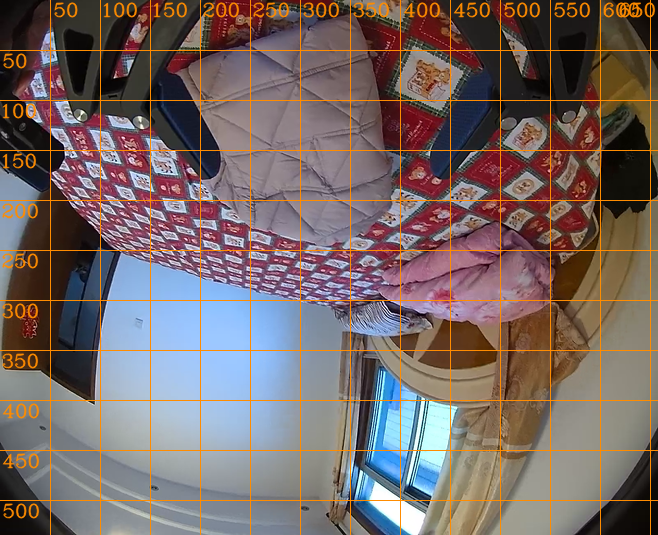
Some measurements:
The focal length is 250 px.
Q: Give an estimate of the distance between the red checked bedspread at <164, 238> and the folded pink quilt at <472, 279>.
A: 44.7 inches
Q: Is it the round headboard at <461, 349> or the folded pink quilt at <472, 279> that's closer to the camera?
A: The folded pink quilt
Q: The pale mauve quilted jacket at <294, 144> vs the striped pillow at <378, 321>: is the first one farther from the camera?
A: No
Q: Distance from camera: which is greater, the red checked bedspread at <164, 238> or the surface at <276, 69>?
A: The red checked bedspread at <164, 238>
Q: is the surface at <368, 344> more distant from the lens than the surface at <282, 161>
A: Yes
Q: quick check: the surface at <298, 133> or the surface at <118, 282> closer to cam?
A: The surface at <298, 133>
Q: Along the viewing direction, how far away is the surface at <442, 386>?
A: 40.8 inches
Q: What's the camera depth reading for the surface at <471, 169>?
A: 15.1 inches
